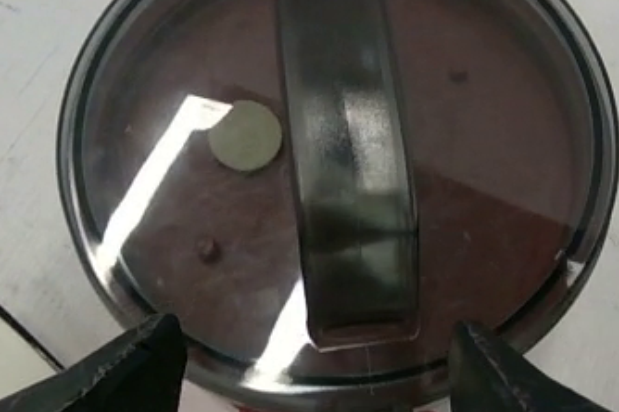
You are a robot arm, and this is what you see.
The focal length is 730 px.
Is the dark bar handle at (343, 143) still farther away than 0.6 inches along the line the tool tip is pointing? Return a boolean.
true

